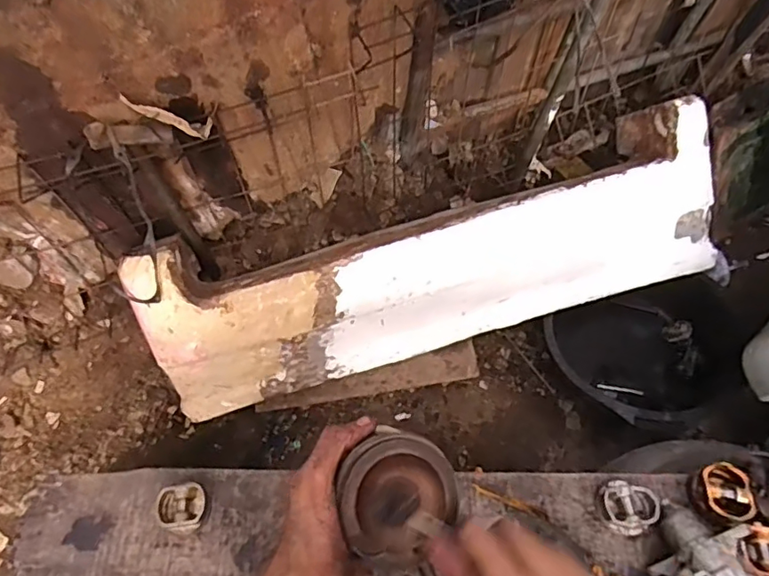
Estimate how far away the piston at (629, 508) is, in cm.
78.7
